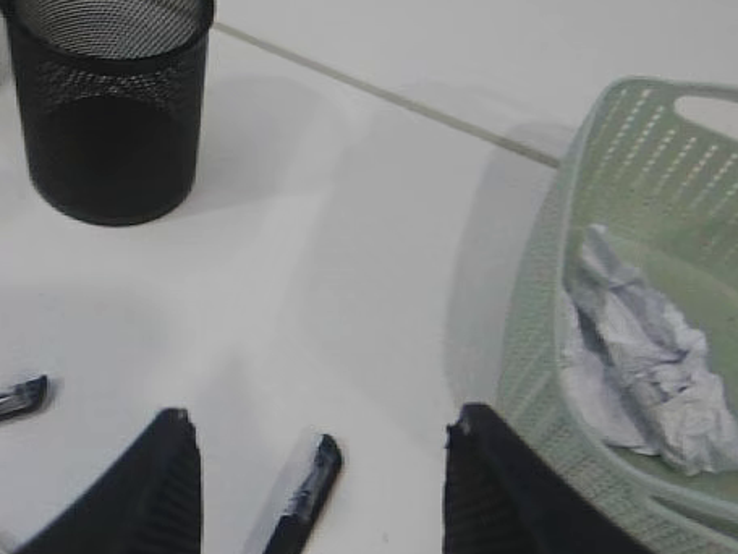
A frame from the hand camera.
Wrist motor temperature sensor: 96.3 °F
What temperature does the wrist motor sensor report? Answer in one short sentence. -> The wrist motor sensor reports 96.3 °F.
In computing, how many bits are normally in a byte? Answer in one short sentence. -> A byte normally has eight bits.
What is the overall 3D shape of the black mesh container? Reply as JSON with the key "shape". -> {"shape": "cylinder"}
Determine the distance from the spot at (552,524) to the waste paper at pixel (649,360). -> It's about 10.7 inches.
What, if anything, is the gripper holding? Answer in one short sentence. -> The gripper doesn't appear to be holding anything.
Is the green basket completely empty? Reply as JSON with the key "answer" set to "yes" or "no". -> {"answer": "no"}
